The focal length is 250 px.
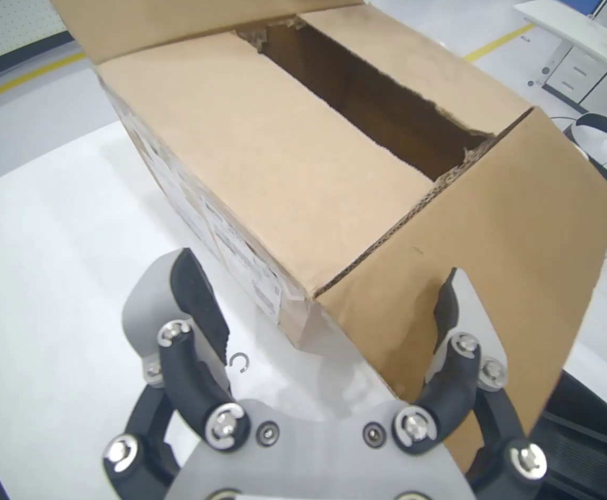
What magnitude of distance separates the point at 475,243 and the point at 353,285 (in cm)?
8.3

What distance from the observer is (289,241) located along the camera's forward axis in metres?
0.131

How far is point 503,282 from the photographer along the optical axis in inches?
5.37

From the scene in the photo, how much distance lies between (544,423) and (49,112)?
234.0 centimetres

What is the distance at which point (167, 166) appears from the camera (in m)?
0.190

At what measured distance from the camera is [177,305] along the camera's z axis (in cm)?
8.5

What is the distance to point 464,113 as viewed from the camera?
195 mm

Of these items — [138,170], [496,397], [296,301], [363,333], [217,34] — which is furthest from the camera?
[138,170]

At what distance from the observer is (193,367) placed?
0.073 meters

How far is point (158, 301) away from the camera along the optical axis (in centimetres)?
8.5

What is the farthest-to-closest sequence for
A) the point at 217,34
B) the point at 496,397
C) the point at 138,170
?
1. the point at 138,170
2. the point at 217,34
3. the point at 496,397

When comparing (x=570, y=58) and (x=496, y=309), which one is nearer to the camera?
(x=496, y=309)

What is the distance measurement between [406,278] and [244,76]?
0.185 m

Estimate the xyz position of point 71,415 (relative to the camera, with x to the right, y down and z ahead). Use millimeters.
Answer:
(-201, 143, 210)

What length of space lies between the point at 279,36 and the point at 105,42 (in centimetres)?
16.2

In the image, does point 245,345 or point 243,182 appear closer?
point 243,182

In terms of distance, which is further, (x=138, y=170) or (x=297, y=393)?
(x=138, y=170)

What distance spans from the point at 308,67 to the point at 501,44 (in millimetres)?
3633

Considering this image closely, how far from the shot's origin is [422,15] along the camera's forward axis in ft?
8.301

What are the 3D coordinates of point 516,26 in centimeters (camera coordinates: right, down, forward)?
(269.1, -288.4, 278.5)

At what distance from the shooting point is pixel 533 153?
0.601 ft

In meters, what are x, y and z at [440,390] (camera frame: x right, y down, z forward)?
(0.038, 0.039, 0.065)

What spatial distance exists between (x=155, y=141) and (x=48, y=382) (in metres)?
0.238
